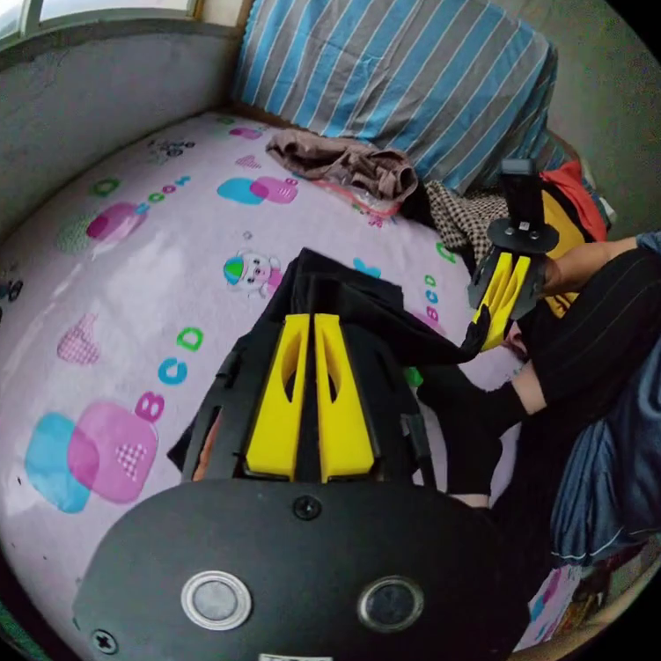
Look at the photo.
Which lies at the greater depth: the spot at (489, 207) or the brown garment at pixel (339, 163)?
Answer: spot at (489, 207)
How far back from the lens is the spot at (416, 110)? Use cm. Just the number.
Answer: 68.6
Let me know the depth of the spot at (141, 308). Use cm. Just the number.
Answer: 32.3
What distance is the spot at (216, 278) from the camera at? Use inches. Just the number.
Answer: 15.8
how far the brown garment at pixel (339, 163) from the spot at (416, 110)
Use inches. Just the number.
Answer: 18.1
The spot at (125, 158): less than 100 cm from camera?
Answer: yes
